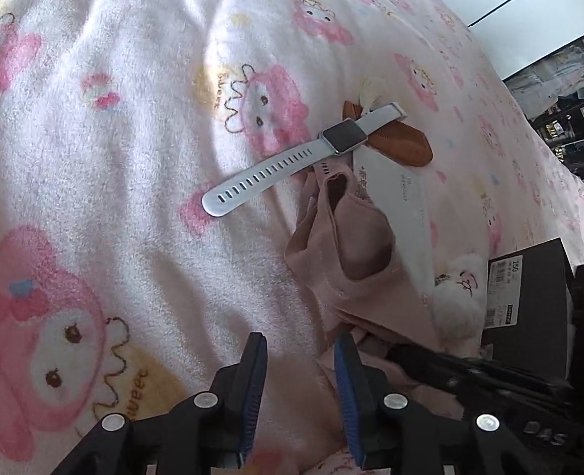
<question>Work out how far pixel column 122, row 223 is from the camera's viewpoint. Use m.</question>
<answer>0.123 meters.</answer>
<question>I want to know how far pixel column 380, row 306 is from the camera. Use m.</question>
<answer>0.149 meters.</answer>
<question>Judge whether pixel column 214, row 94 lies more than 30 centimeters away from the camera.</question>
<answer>No.</answer>
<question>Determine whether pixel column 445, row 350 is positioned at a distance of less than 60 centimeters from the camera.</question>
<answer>Yes.</answer>
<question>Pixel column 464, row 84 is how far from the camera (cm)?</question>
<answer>48.4 centimeters.</answer>
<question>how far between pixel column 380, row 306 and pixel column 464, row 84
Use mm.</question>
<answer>555 millimeters.</answer>
